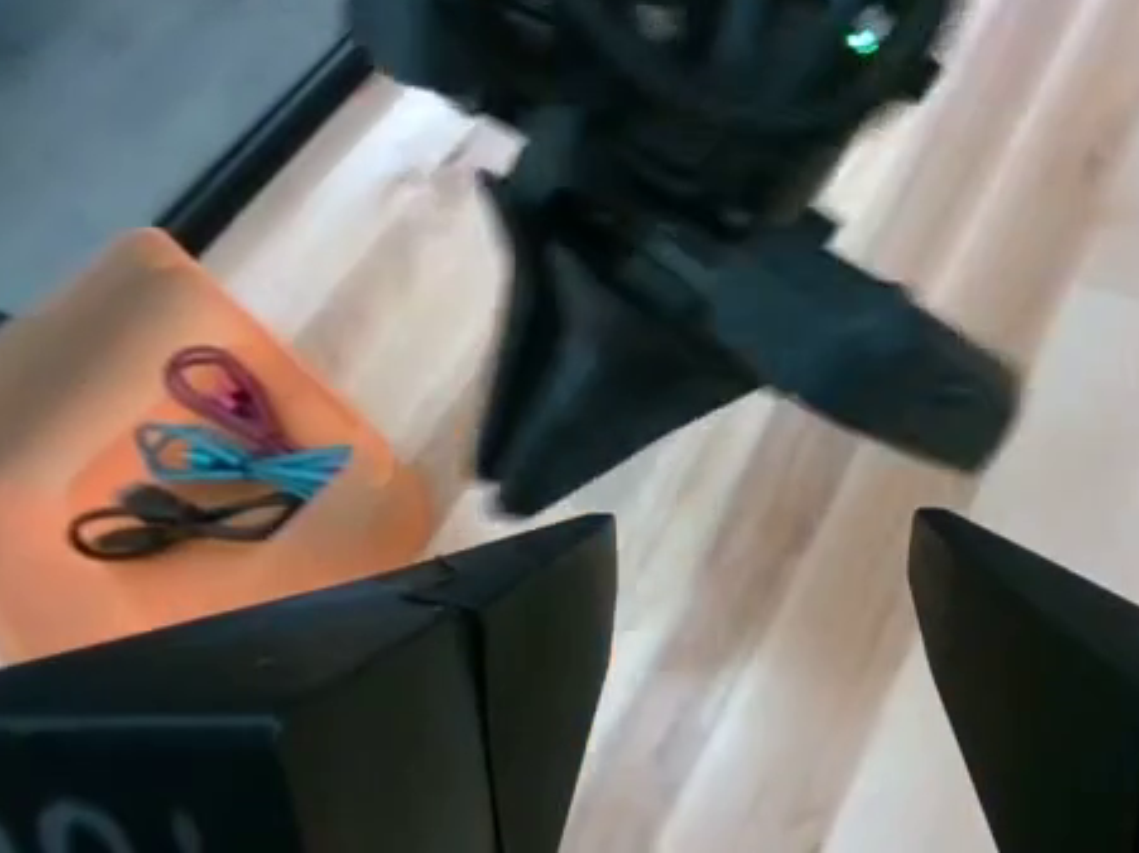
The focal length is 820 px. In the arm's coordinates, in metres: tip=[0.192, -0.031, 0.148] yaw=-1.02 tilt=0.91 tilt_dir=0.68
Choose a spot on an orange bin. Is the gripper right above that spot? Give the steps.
Orange bin: at (16, 458)
Going straight down, the gripper lands at: (814, 749)
Gap right in the picture ≈ -0.340 m
Gap up in the picture ≈ 0.128 m
Picture right, in the arm's axes = (cos(yaw), sin(yaw)) = (cos(-1.02), sin(-1.02)) = (0.523, -0.852)
Picture up, in the arm's axes = (-sin(yaw), cos(yaw)) = (0.852, 0.523)
Move = gap right × picture right + gap up × picture up = -0.340 × (0.523, -0.852) + 0.128 × (0.852, 0.523) = (-0.069, 0.357) m
Goal = tip + move = (0.192, -0.031) + (-0.069, 0.357) = (0.123, 0.326) m
Length of the move = √((-0.069)² + 0.357²) = 0.364 m
Lined up (within 0.02 m)? 0.364 ≥ 0.02, so no
